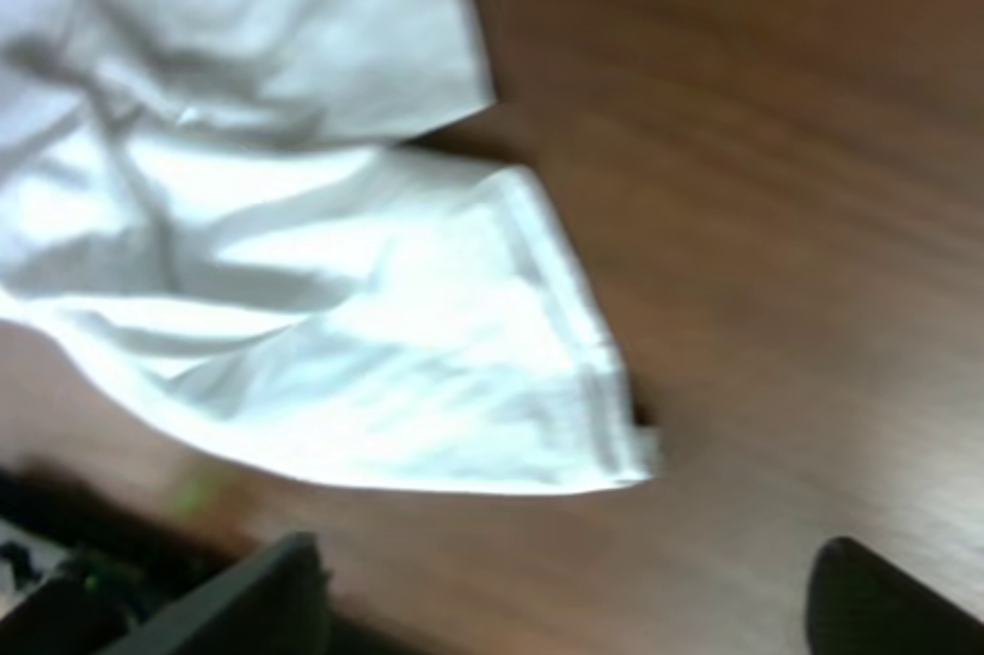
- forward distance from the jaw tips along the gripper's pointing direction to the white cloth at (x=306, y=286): 0.219 meters
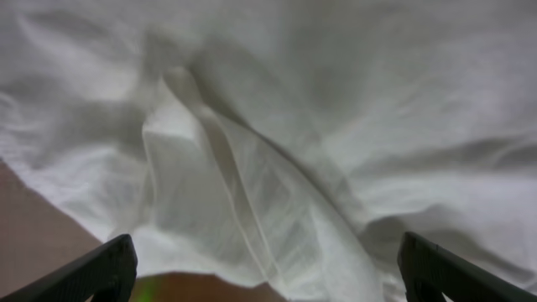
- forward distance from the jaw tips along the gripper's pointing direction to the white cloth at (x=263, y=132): 0.039 meters
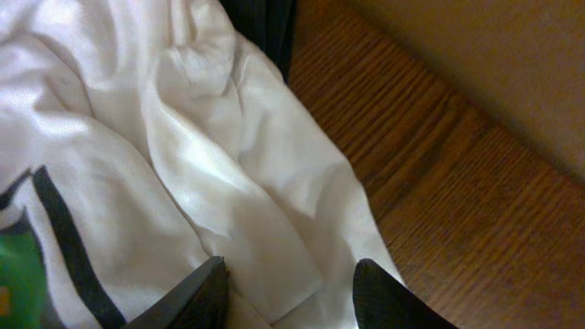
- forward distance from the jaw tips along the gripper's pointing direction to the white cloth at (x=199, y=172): 0.025 meters
